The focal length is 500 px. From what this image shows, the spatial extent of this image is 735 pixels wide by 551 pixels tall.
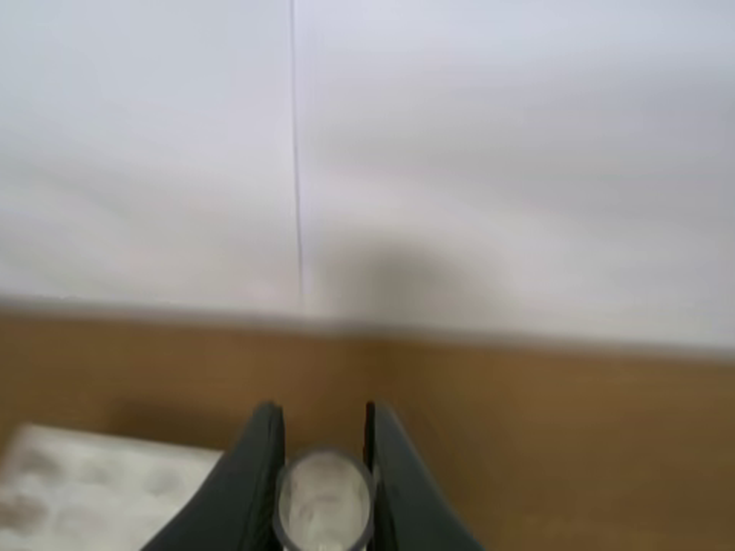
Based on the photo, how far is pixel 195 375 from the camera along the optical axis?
35.7cm

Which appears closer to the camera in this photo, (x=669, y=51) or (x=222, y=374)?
(x=669, y=51)

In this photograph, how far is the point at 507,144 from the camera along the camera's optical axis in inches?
10.96

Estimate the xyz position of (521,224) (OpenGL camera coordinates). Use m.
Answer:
(0.095, 0.032, -0.321)

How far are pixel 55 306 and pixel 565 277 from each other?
393mm

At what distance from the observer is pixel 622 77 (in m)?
0.251

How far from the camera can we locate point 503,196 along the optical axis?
12.01 inches

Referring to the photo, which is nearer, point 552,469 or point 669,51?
point 669,51

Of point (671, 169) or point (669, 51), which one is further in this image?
point (671, 169)

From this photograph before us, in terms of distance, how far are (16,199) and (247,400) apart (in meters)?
0.207

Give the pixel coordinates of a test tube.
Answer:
(323, 502)

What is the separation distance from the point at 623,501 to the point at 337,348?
21.0 centimetres

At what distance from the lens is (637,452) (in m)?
0.346

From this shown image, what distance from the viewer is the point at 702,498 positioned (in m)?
0.330

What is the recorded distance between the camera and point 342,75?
0.822 ft

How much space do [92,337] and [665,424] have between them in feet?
1.387

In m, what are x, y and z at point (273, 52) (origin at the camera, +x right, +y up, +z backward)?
(-0.046, 0.109, -0.242)

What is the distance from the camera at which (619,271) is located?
1.152ft
